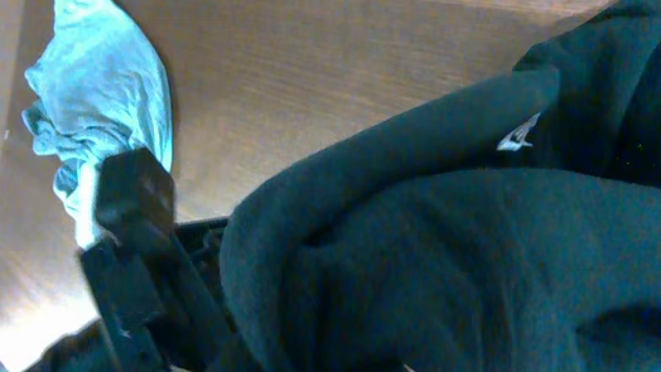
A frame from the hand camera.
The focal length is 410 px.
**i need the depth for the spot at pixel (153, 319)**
Roughly 5.5 inches.

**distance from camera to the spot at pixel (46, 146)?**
Close to 22.6 inches.

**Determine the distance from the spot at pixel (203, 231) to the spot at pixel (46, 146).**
Best guess: 21.3 inches.

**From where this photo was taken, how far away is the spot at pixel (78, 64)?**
21.0 inches or so.

